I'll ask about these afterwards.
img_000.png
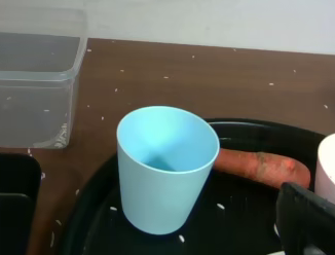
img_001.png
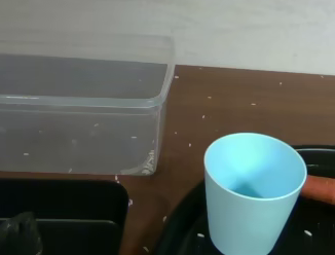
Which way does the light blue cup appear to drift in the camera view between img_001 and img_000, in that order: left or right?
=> left
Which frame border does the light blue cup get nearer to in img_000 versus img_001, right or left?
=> left
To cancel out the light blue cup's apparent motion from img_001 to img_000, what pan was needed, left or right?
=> left
